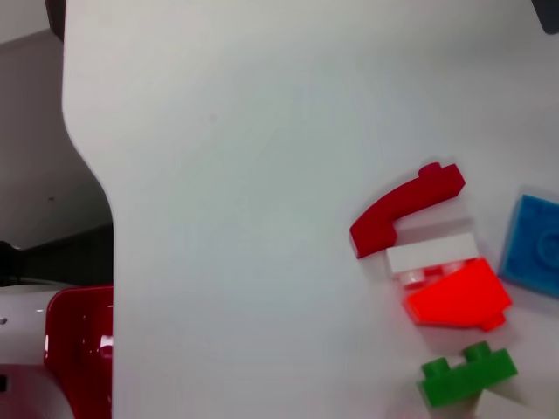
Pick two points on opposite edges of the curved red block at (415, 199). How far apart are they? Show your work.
Actual span ~ 4.9 cm
Edges: (354, 247), (457, 167)
Span in the image = sqrt((457 - 354)**2 + (247 - 167)**2) = 130 px
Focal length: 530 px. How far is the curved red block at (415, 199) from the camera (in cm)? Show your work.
Depth = focal length * actual span / span in the image = 530 * 4.9 / 130 = 20.0 cm
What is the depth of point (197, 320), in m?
0.21
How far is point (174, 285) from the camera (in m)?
0.21
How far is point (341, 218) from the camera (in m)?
0.21
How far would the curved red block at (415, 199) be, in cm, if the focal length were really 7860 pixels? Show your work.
Depth = focal length * actual span / span in the image = 7860 * 4.9 / 130 = 296.3 cm
